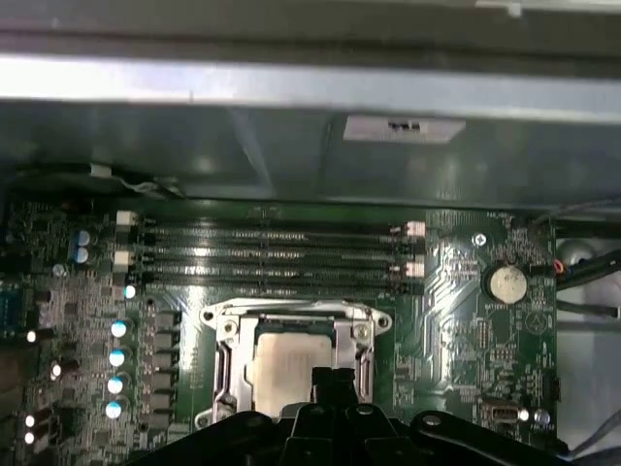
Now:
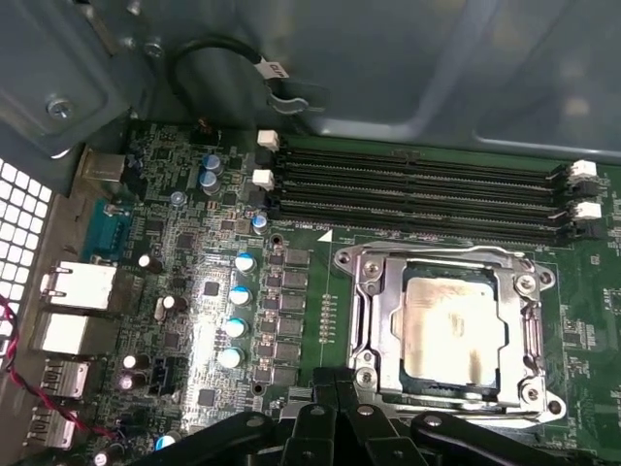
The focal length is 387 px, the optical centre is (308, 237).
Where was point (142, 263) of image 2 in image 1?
[30, 339]
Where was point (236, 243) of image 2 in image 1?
[115, 307]
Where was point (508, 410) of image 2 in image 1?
hidden
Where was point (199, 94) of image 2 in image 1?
[54, 185]
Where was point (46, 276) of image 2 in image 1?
out of view
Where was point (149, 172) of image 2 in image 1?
[32, 245]
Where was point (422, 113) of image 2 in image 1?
[265, 185]
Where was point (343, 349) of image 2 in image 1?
[210, 394]
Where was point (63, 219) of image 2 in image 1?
out of view
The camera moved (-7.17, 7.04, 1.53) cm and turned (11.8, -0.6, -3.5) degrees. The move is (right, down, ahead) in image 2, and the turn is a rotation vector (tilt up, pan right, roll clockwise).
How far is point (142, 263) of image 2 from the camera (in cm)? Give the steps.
Same point in image 1: (30, 339)
Lens distortion: small
With the camera's turn undone = (30, 339) rotated by (-11.8, 0.6, 3.5) degrees = (7, 410)
Parallax in y = 410 - 263 = 147 px
Pixels from centre = 410 - 237 = 173 px
Depth = (focal length * move down - pixels from centre * move ahead) / parallax = (387 * 7.04 - 173 * 1.53) / 147 = (2724.48 - 264.69) / 147 = 2459.79 / 147 = 16.7 cm
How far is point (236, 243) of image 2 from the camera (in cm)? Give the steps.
Same point in image 1: (115, 307)
Lens distortion: small
With the camera's turn undone = (115, 307) rotated by (-11.8, 0.6, 3.5) degrees = (102, 380)
Parallax in y = 380 - 243 = 137 px
Pixels from centre = 380 - 237 = 143 px
Depth = (focal length * move down - pixels from centre * move ahead) / parallax = (387 * 7.04 - 143 * 1.53) / 137 = (2724.48 - 218.79) / 137 = 2505.69 / 137 = 18.3 cm
